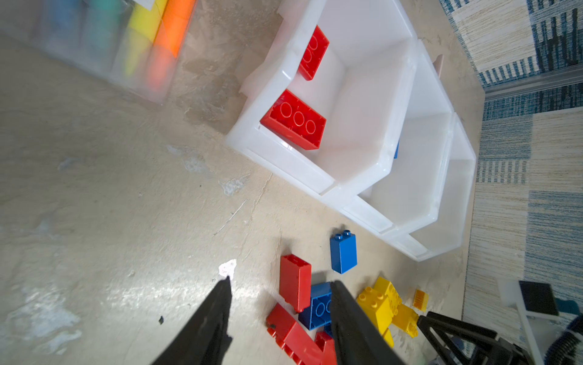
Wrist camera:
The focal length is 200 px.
Horizontal and vertical move so the jaws point at the red lego seen at (x=294, y=341) (cm)? Format: JSON Count right and down as positive. -> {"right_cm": 1.5, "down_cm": 12.7}
What's the left-right separation from the fingertips to the blue brick seen at (x=343, y=242) (cm)? Format: JSON Positive means right. -> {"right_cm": 8.0}
how far ahead of the gripper tips is the blue brick seen at (x=343, y=242) along its axis
In cm, please. Format: JSON -> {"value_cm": 12.7}
How far does the TCP still need to travel forward to reach the level of the red lego seen at (x=294, y=341) (cm)? Format: JSON -> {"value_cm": 4.5}
